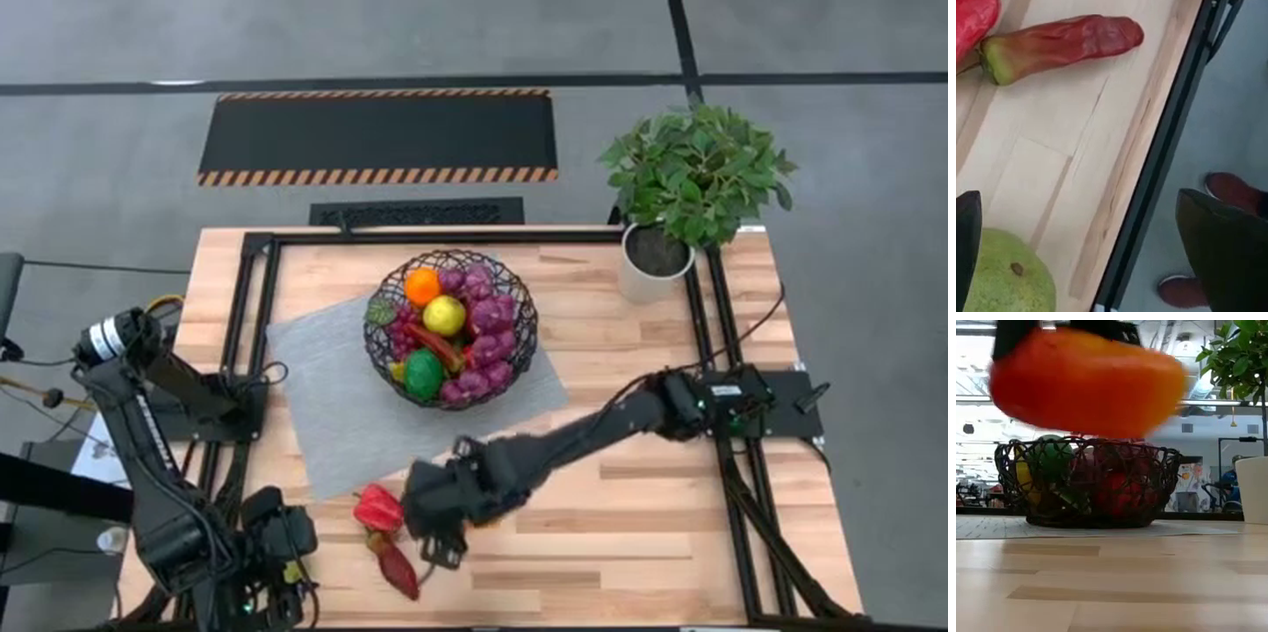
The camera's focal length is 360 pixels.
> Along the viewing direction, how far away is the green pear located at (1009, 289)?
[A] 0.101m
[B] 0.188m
B
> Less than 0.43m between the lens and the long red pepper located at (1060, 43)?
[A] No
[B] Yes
B
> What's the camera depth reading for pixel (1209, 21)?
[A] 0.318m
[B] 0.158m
A
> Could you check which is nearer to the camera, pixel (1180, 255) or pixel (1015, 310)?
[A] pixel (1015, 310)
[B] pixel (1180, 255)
A
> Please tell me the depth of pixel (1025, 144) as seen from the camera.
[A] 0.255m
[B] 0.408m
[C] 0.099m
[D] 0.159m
A
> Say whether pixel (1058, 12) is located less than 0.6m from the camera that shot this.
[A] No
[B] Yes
B
